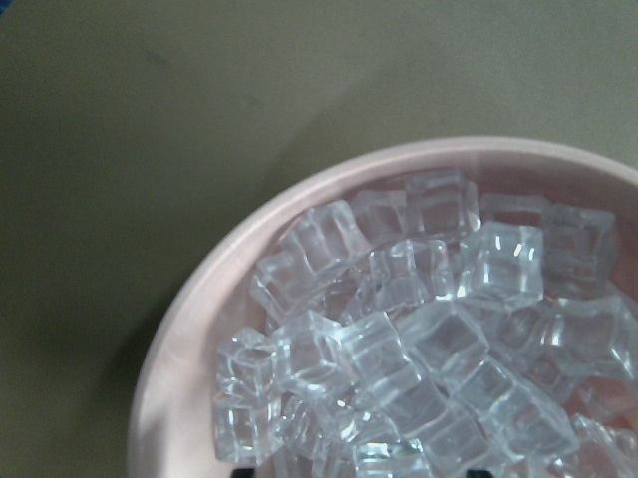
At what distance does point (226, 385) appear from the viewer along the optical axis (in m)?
0.184

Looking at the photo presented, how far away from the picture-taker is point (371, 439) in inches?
6.74

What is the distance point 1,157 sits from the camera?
0.221m

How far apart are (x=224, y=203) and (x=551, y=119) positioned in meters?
0.159

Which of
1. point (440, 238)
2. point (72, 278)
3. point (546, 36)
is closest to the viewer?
point (440, 238)

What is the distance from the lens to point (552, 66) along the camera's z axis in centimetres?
21.0

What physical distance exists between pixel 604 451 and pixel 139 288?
21.4 centimetres

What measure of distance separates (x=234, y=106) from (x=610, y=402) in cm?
20.0

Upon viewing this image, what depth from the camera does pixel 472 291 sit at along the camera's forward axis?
156mm

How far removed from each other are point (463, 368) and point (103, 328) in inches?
6.88

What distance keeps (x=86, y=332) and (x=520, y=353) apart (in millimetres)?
203

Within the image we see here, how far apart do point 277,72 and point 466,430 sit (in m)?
0.171

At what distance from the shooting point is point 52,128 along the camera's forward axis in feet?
0.717

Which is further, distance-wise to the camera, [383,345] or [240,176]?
[240,176]

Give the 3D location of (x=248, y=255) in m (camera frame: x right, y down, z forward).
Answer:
(-0.025, 0.006, 0.161)

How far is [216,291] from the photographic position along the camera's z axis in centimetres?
15.3

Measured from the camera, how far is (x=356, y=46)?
0.692 ft

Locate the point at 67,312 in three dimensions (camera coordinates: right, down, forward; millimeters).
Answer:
(-127, 38, 232)

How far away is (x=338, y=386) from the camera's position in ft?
0.552

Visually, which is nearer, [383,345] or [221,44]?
[383,345]

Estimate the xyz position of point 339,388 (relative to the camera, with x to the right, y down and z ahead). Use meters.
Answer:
(0.007, 0.055, 0.168)

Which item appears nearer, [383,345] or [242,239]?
[242,239]

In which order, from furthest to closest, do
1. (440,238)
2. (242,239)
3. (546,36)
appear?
1. (546,36)
2. (440,238)
3. (242,239)
